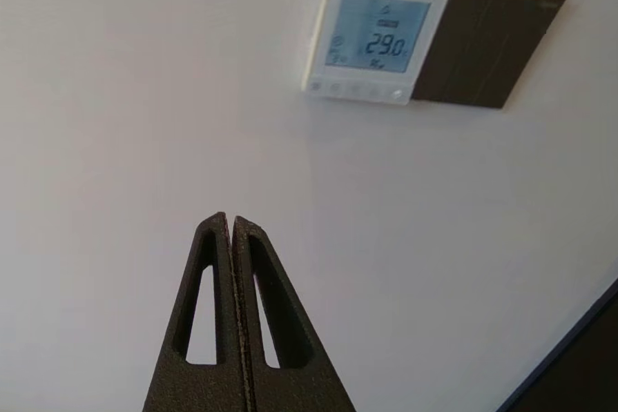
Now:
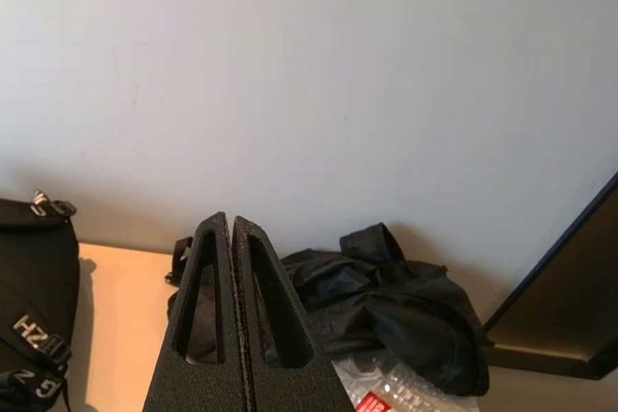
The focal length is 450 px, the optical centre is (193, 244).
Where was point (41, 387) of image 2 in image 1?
out of view
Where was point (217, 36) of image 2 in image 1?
[117, 313]
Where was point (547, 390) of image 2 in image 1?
out of view
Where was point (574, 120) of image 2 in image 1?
[460, 370]
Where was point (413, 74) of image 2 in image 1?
hidden
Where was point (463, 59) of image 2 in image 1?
[358, 331]
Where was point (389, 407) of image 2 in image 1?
out of view
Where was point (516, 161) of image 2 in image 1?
[414, 398]
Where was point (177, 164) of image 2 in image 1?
[83, 404]
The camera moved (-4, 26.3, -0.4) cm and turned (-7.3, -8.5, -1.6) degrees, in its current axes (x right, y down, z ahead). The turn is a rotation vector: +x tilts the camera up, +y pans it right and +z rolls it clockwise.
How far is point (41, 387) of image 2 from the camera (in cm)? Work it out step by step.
Same point in image 1: out of view, so can't triangulate
Estimated depth ≈ 48.0 cm
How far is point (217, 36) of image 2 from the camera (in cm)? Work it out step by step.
Same point in image 1: (117, 313)
Lens distortion: small
Without the rotation = (117, 313) rotated by (7.3, 8.5, 1.6) degrees = (184, 253)
Disparity in y = 253 - 36 = 217 px
Pixels from centre = 253 - 244 = 9 px
Depth = (focal length × move down - pixels from centre × move ahead) / disparity = (450 × 26.3 - 9 × (-0.4)) / 217 = (11835 - (-3.6)) / 217 = 11838.6 / 217 = 54.6 cm
